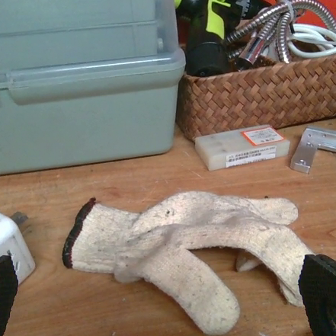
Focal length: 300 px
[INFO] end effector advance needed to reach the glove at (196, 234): 0.091 m.
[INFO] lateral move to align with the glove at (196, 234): 0.026 m right.
